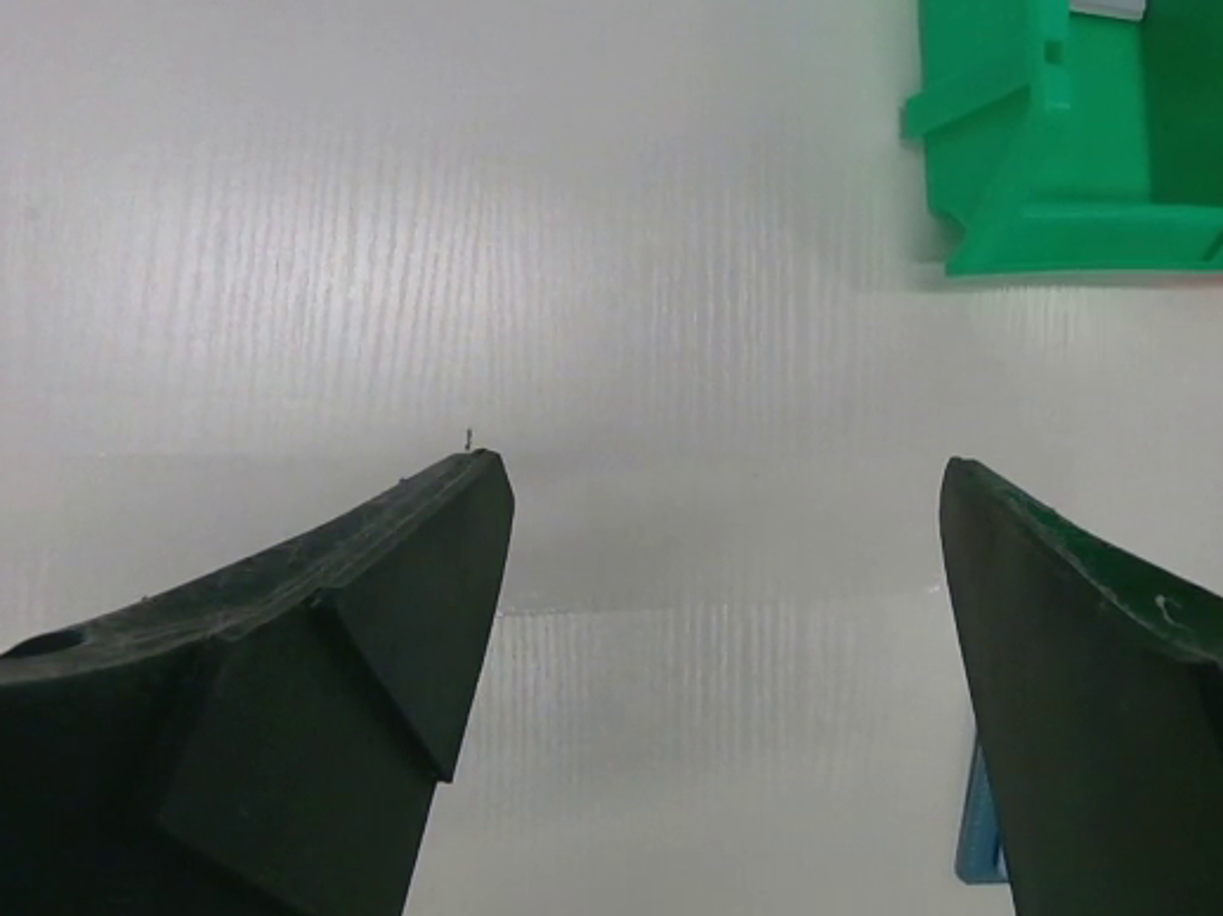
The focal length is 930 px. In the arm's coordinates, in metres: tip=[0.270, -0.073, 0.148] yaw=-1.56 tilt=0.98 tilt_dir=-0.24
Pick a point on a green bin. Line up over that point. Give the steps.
Green bin: at (1146, 135)
Spot straight below the gripper: (576, 441)
Offset right in the picture ≈ 0.214 m
Offset up in the picture ≈ 0.117 m
Picture right, in the arm's axes = (cos(yaw), sin(yaw)) = (cos(-1.56), sin(-1.56)) = (0.011, -1.000)
Picture up, in the arm's axes = (-sin(yaw), cos(yaw)) = (1.000, 0.011)
Move = offset right · picture right + offset up · picture up = 0.214 · (0.011, -1.000) + 0.117 · (1.000, 0.011) = (0.119, -0.213) m
Goal = tip + move = (0.270, -0.073) + (0.119, -0.213) = (0.389, -0.286) m
Length of the move = √(0.119² + (-0.213)²) = 0.244 m
Lined up before the move (within 0.02 m)? 0.244 ≥ 0.02, so no
